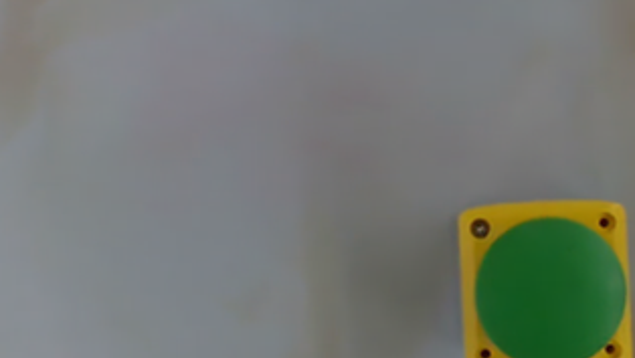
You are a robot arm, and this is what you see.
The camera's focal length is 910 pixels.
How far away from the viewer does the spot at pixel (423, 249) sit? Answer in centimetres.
roughly 43.0 centimetres
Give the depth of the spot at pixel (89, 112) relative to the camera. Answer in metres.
roughly 0.451 metres
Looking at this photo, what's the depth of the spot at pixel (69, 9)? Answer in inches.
roughly 17.8 inches
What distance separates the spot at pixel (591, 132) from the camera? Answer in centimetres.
roughly 42.2 centimetres
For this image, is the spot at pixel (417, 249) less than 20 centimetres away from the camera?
no
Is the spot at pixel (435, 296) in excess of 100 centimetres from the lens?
no
